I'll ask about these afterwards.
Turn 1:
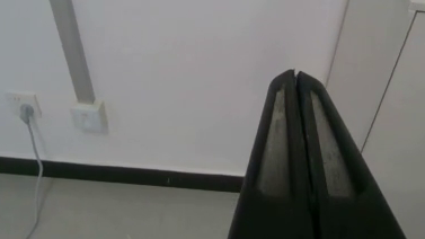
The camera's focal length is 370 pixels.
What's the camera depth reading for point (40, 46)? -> about 77.0 cm
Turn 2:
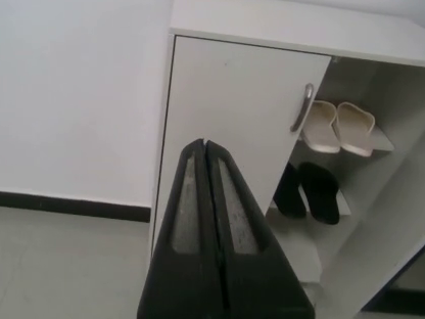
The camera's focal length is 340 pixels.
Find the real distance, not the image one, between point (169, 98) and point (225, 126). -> about 10.4 cm
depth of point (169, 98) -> about 49.2 cm
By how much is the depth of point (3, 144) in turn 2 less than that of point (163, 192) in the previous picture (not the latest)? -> 16.9 cm
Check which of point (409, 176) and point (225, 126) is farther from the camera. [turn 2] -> point (409, 176)
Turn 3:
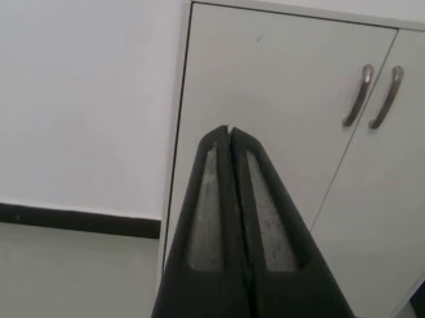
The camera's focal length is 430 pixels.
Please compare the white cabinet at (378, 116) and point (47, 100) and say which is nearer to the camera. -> the white cabinet at (378, 116)
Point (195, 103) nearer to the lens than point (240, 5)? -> no
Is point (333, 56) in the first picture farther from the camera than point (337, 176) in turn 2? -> no
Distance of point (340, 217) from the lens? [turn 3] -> about 64.9 cm
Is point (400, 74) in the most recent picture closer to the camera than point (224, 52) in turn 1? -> yes
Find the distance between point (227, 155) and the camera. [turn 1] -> about 92.5 cm
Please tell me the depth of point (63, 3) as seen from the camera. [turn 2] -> about 65.0 cm
